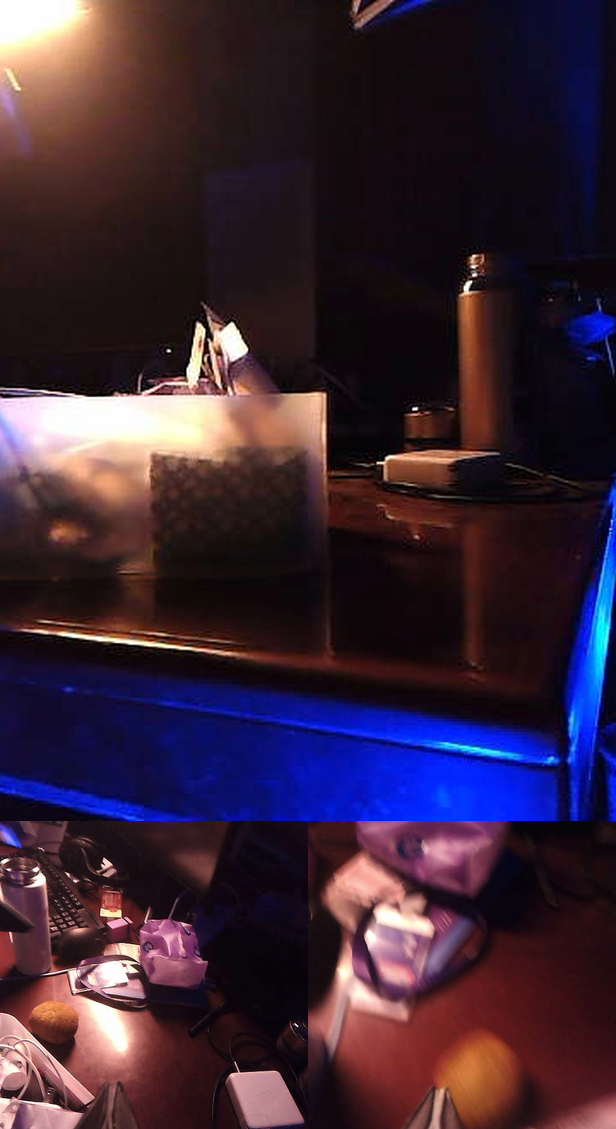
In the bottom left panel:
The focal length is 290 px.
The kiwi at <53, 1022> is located 0.34 m from the end effector's fingertips.
